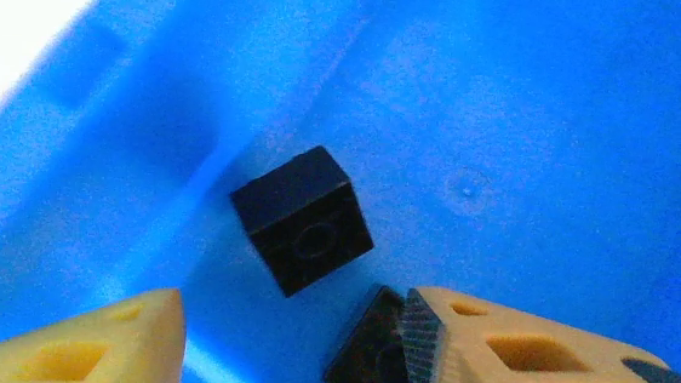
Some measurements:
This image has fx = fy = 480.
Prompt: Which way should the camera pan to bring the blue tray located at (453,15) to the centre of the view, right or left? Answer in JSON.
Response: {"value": "right"}

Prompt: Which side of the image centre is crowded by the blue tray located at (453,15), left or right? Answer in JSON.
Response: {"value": "right"}

